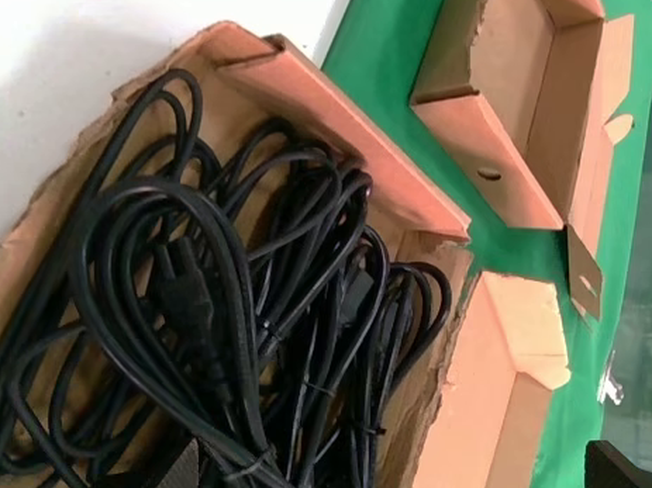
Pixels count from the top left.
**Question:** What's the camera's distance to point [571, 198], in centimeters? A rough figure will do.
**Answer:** around 46 centimeters

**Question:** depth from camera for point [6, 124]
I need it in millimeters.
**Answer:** around 213 millimeters

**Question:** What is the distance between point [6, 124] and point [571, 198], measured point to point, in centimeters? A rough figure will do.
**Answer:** around 41 centimeters

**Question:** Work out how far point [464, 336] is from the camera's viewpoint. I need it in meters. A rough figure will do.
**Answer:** around 0.37 meters

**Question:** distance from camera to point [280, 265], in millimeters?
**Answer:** around 257 millimeters

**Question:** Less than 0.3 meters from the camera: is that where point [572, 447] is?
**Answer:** no

